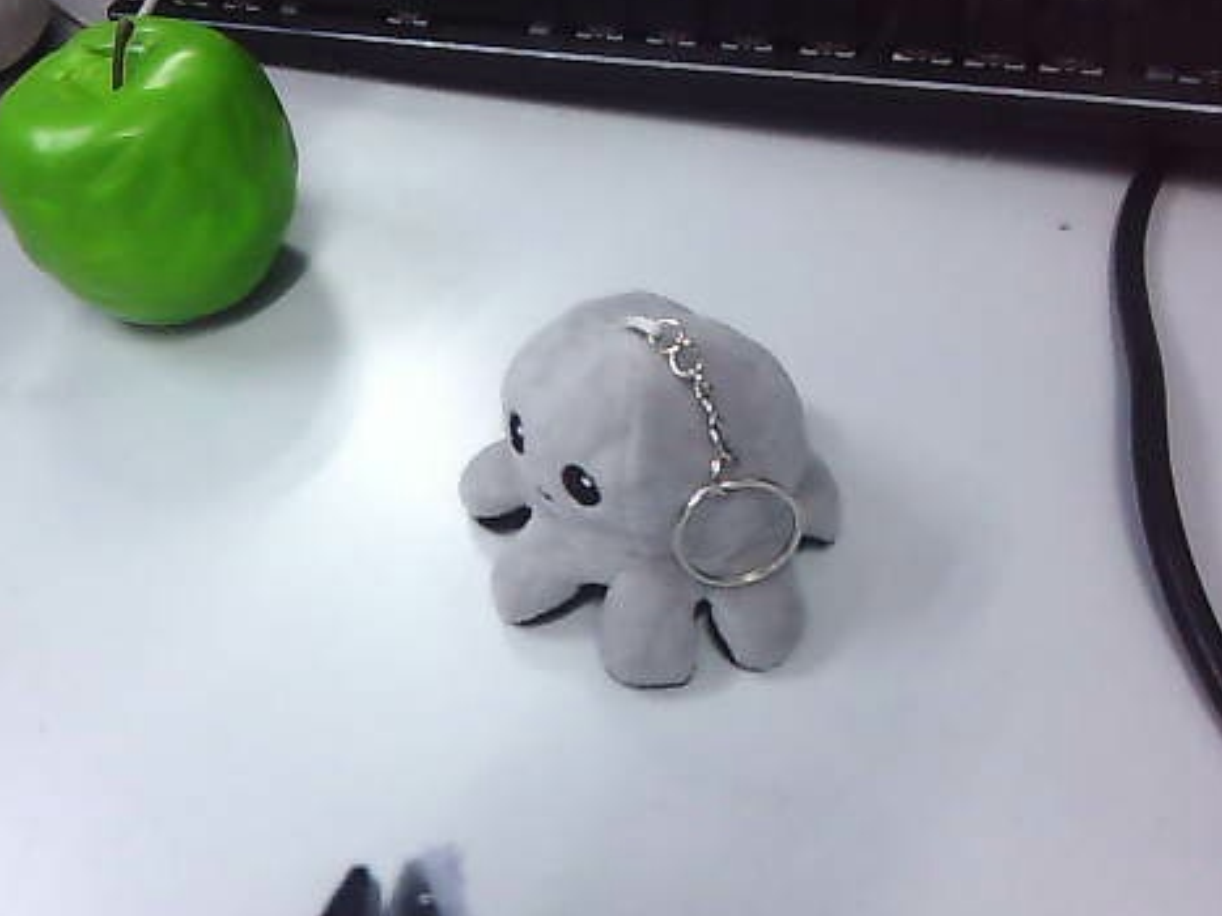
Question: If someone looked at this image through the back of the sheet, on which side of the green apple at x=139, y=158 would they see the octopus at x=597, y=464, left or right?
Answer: left

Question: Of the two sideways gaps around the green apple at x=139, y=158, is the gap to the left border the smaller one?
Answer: yes

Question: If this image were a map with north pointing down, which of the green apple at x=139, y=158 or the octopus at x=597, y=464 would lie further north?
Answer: the octopus

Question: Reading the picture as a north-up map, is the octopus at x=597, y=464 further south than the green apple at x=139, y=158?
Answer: yes

